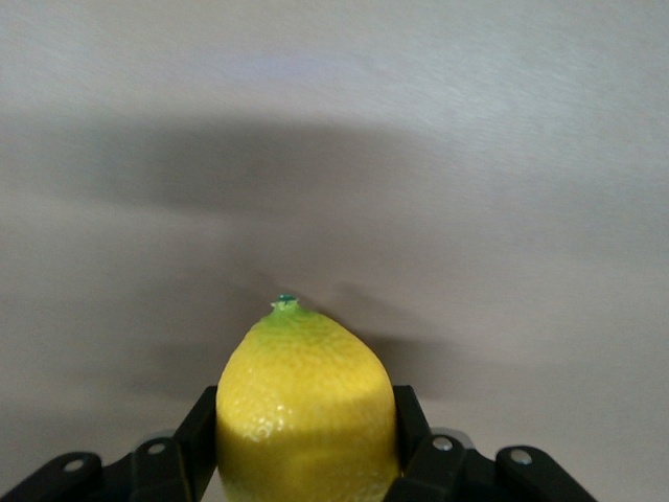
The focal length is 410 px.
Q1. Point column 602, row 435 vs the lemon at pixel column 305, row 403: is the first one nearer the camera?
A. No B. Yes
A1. A.

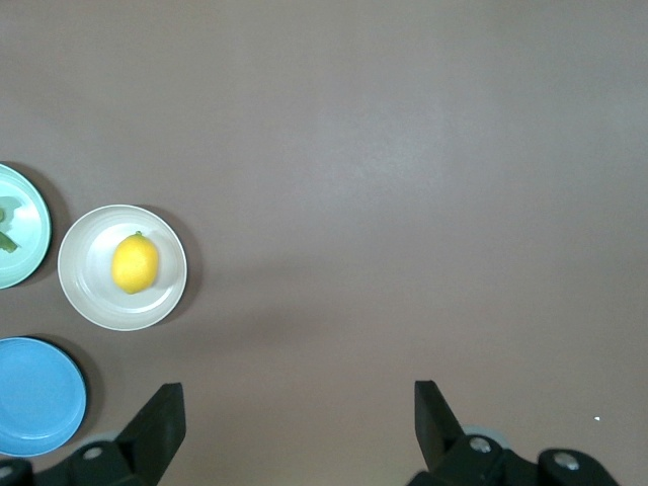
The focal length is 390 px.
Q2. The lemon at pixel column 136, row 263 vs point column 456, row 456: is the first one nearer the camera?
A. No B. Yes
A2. A.

